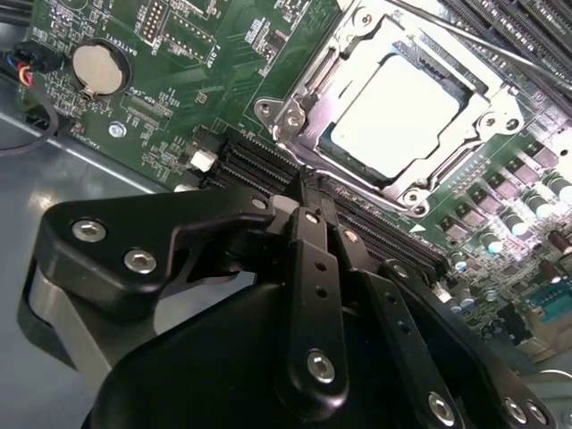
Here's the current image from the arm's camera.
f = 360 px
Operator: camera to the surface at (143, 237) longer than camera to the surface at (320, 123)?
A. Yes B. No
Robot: B. No
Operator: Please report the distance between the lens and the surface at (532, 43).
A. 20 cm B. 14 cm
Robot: B. 14 cm
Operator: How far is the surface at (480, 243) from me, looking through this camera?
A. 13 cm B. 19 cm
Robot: B. 19 cm
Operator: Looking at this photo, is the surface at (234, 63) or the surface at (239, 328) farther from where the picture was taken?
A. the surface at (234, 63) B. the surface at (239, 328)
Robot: A. the surface at (234, 63)
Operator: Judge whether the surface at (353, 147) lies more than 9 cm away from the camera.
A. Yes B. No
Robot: A. Yes
